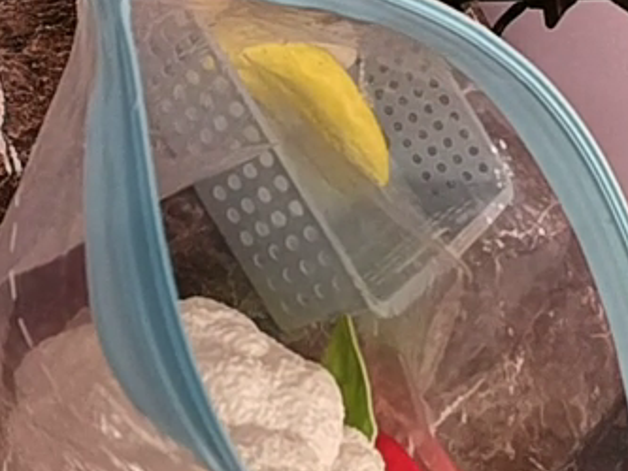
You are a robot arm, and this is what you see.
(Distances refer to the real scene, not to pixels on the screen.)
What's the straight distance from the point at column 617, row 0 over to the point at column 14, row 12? About 33.8cm.
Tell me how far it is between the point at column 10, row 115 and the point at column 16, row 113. About 0.3cm.
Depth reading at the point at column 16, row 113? About 31.7cm.
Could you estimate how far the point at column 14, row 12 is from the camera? About 33.5cm.
